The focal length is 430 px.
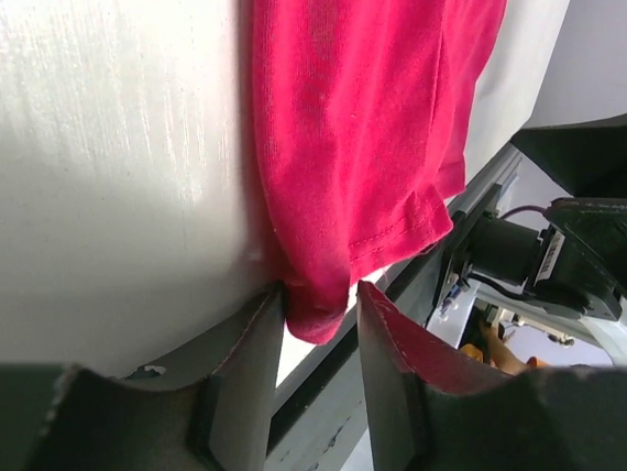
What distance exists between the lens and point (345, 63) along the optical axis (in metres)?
0.122

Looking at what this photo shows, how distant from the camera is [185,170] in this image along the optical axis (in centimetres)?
9.6

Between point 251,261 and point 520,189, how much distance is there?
2.282ft

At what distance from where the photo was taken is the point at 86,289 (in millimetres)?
87

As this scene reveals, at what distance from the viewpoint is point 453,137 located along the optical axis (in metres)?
0.239

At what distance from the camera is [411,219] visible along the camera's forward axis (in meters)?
0.201

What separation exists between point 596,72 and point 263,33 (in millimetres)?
667

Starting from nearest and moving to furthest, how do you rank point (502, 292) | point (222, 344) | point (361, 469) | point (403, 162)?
point (222, 344) < point (403, 162) < point (361, 469) < point (502, 292)

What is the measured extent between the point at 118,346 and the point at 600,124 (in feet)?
1.109

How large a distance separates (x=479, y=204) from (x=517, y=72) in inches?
4.95

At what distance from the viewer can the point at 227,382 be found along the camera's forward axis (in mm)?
73

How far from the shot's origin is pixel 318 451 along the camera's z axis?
10.15 inches

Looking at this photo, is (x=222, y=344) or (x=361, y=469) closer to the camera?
(x=222, y=344)

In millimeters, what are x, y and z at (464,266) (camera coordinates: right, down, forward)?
(153, 32, 433)

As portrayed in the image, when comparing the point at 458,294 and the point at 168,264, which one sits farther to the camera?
the point at 458,294

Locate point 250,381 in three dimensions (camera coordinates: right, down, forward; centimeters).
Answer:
(-1.4, 3.2, 9.5)

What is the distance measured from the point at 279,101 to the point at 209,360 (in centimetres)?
6.4

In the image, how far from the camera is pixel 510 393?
3.6 centimetres

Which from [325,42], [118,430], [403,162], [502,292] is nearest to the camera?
[118,430]

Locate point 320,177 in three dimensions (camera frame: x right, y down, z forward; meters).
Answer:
(0.002, -0.017, 0.127)

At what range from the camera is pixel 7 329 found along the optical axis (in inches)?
3.01

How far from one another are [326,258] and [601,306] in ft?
1.148

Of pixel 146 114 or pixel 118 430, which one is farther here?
pixel 146 114
